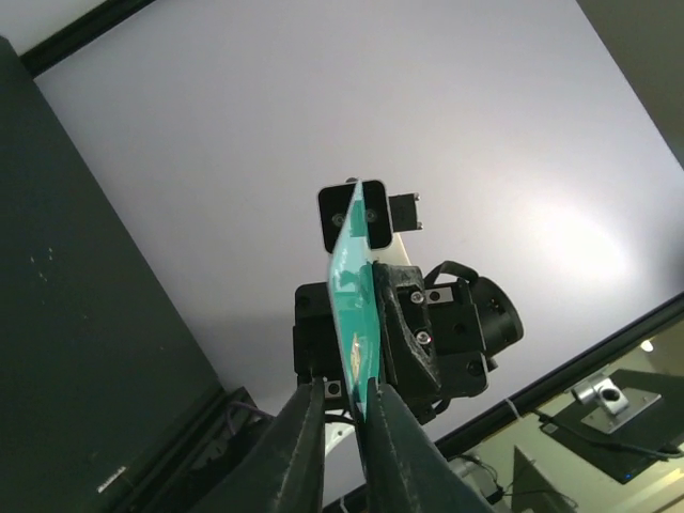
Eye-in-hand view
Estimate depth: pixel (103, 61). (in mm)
Approximately 791 mm
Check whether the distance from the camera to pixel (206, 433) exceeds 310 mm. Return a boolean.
True
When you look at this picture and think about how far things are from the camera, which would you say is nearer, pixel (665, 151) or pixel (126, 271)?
Pixel (126, 271)
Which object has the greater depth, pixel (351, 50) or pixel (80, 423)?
Pixel (351, 50)
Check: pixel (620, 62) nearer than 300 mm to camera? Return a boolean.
False
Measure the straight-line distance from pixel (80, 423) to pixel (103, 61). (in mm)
Approximately 693 mm
